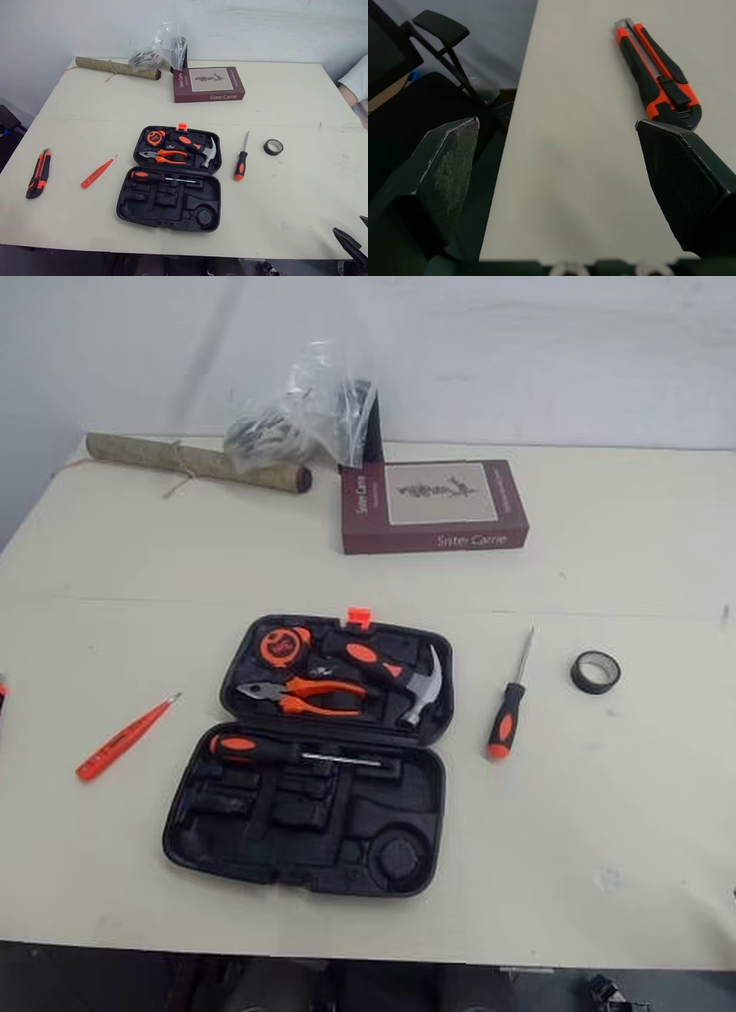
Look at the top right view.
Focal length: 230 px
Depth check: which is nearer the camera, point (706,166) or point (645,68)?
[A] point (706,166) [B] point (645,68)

A

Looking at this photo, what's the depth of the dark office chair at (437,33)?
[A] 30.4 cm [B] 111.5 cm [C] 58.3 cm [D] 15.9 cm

C

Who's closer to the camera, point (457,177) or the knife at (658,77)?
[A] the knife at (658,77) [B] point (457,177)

B

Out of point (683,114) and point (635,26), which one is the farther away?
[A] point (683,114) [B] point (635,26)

B

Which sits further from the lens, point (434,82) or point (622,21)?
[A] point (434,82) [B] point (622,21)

A

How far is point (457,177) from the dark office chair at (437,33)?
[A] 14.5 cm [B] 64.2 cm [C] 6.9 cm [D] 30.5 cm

B

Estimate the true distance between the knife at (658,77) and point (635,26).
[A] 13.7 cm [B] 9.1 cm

B

